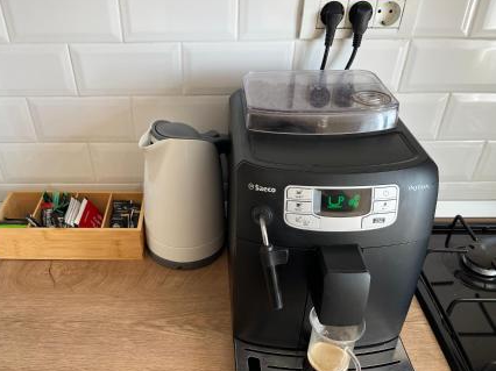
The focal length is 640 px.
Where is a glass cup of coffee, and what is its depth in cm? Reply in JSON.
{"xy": [332, 355], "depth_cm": 83.7}
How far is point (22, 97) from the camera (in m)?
1.013
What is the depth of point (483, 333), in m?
0.884
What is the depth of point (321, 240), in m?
0.758
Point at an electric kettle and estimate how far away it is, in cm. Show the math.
Pixel: (183, 194)
Opposite edges: (178, 122), (188, 268)
Span in pixels = sqrt((188 - 178)^2 + (268 - 122)^2) = 146 px
Actual span ≈ 21.1 cm
Depth = focal length * actual span / span in pixels = 640 * 21.1 / 146 = 92.5 cm
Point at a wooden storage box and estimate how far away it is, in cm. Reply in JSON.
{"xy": [66, 236], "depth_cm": 100.2}
